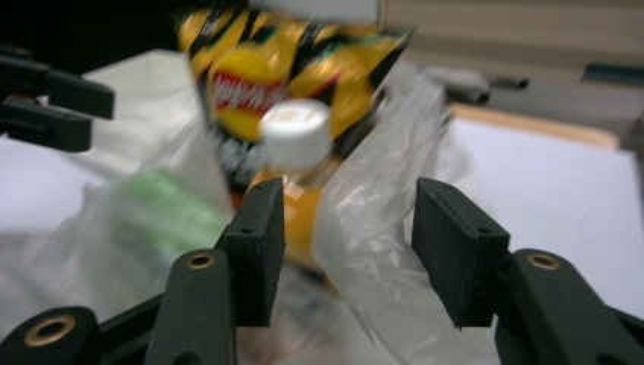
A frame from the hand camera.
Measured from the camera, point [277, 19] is 0.182 m away.
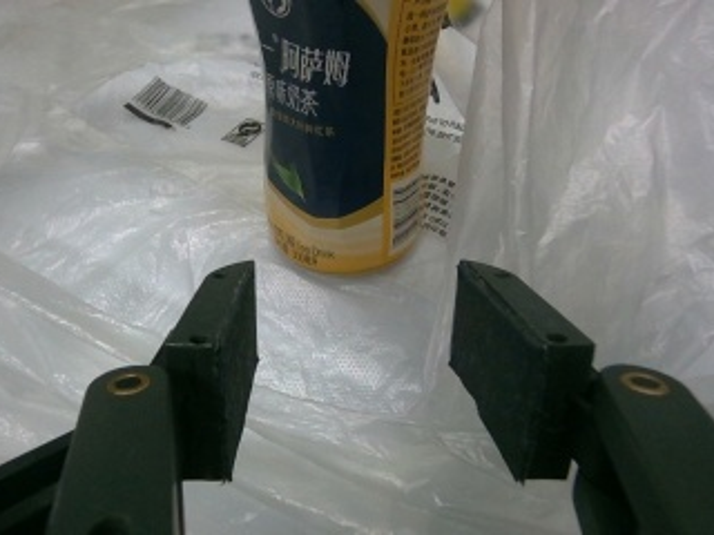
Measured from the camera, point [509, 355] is 0.081 m away.
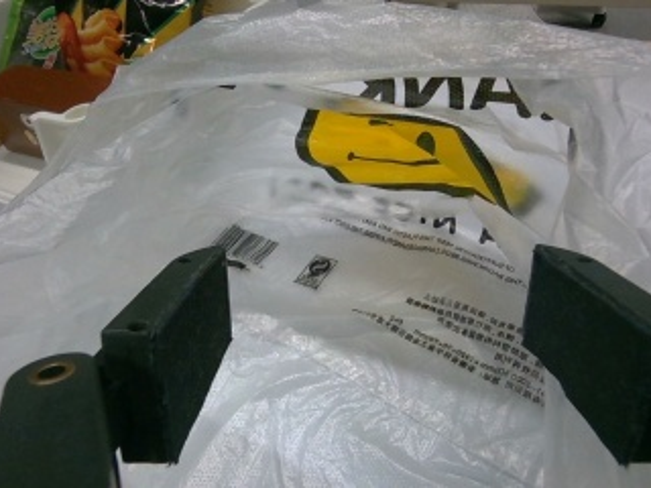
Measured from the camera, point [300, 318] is 0.213 m away.
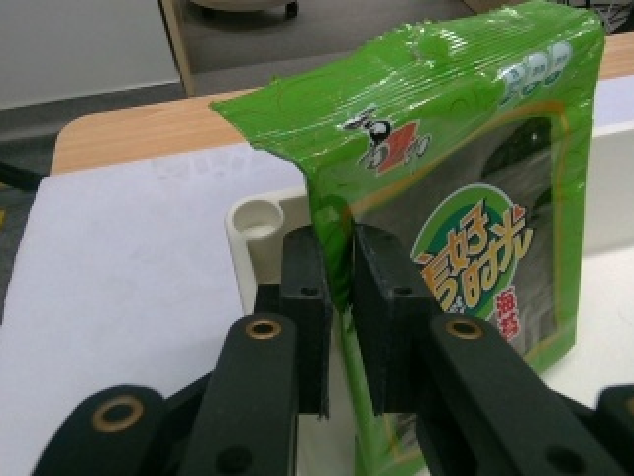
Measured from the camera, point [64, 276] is 0.216 m away.
